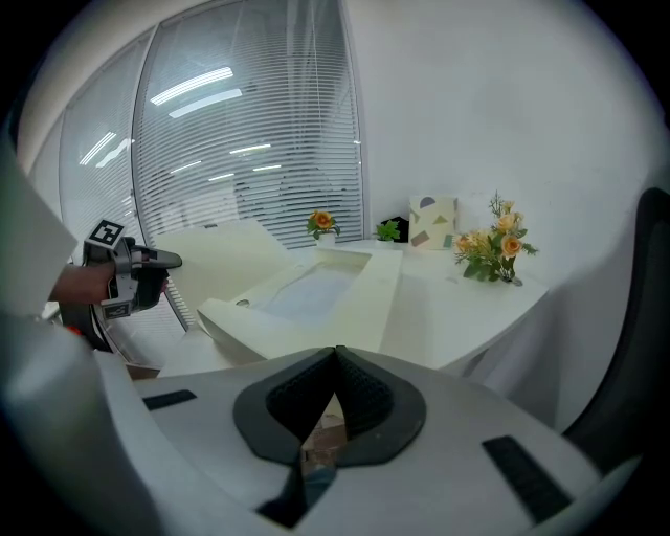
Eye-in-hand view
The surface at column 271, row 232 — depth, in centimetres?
63.9

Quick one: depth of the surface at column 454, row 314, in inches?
8.4

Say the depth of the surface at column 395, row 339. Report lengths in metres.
0.191

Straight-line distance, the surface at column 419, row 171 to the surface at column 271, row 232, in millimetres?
731

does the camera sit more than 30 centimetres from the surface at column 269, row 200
Yep

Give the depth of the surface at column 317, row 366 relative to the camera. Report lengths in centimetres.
8.1

